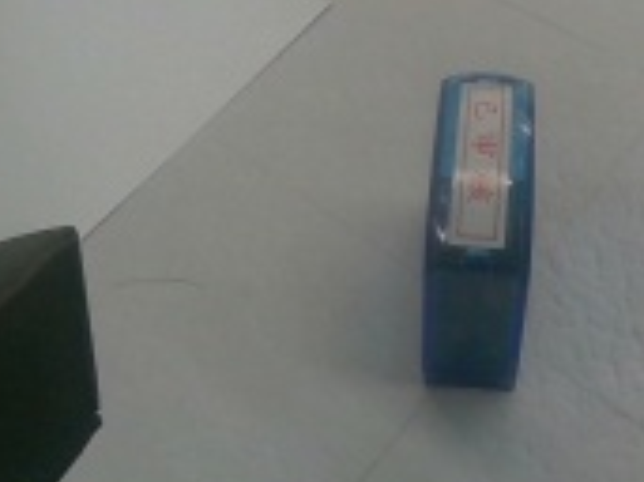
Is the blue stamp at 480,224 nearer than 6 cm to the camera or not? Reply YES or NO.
NO.
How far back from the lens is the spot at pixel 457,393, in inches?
Approximately 7.4 in.
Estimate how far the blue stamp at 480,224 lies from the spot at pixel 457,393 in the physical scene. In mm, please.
Approximately 59 mm.
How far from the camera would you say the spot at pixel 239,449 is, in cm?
Approximately 19.2 cm.
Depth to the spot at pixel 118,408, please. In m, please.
Approximately 0.202 m.
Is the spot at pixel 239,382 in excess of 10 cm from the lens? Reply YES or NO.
YES.
